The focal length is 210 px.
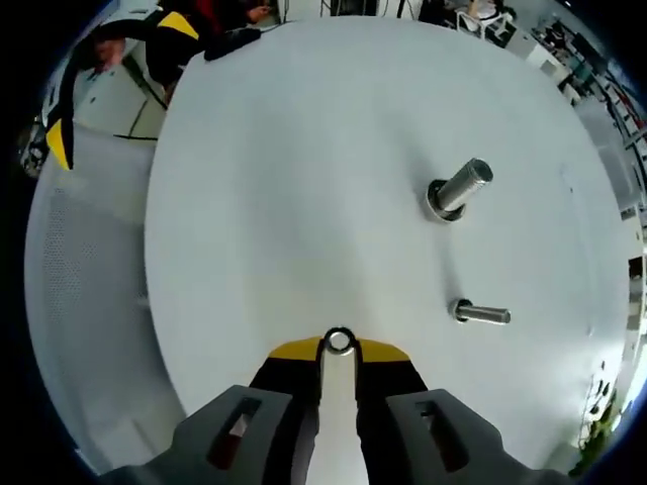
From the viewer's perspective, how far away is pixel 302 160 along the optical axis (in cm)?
16.8

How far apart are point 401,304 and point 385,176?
0.331 ft

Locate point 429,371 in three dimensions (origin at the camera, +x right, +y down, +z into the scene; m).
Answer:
(0.076, 0.097, 0.134)

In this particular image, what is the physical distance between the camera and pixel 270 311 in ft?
0.481

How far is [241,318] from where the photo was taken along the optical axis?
0.146 m

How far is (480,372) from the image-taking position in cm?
13.0

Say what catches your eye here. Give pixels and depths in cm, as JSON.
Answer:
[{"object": "large bolt", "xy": [460, 191], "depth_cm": 11.3}, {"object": "washer", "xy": [338, 341], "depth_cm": 12.6}, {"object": "small bolt", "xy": [479, 314], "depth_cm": 11.0}, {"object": "white table", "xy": [303, 153], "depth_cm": 17.0}]

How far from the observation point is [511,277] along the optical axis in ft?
0.474

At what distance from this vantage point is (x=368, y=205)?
0.523ft

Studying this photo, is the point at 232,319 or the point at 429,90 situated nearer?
the point at 232,319

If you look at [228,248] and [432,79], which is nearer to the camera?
[228,248]

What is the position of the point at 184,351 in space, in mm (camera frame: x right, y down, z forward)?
(-129, 92, 140)

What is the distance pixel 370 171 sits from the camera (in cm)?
16.5

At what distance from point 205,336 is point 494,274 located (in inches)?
9.83

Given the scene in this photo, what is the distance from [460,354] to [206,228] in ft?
0.771

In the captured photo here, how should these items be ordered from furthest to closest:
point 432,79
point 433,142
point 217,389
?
point 432,79 → point 433,142 → point 217,389

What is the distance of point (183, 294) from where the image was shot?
150 millimetres

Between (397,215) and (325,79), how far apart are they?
0.594ft
